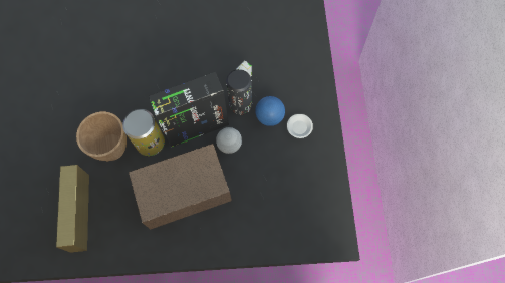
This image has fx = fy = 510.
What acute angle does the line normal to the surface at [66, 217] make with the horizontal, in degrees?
90
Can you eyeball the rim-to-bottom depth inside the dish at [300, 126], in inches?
0.4
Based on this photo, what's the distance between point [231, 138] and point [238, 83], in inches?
4.9
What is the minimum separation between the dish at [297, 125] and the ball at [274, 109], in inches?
0.6
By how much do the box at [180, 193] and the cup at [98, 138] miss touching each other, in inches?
2.1
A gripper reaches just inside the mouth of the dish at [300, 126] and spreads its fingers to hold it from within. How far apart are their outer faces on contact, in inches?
2.0
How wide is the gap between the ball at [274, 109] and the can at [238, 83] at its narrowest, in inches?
0.6
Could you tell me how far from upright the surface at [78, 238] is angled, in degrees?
1
